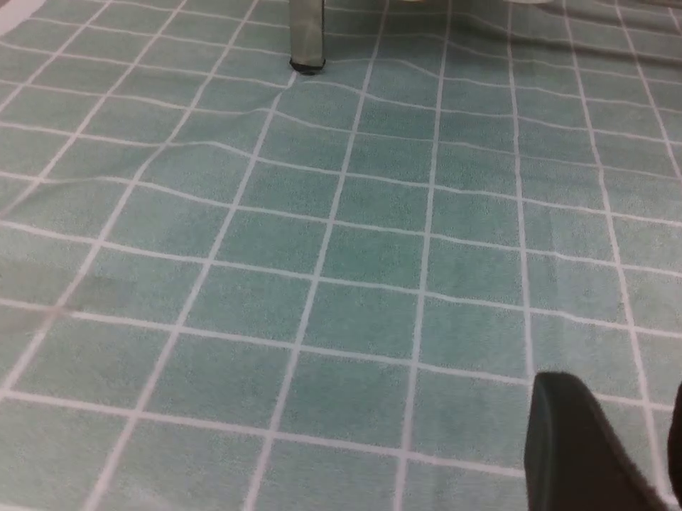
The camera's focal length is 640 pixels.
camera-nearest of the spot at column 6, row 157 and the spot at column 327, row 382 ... the spot at column 327, row 382
